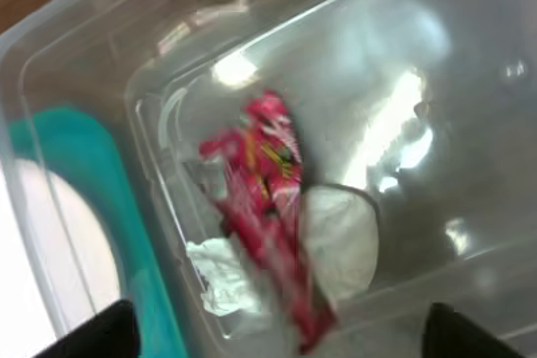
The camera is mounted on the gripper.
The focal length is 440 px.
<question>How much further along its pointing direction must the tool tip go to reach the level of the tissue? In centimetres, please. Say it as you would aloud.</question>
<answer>eleven centimetres</answer>
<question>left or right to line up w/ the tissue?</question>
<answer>left</answer>
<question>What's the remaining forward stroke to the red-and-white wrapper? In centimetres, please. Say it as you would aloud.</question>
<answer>thirteen centimetres</answer>
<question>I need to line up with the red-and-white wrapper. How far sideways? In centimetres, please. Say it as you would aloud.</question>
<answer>left: one centimetre</answer>
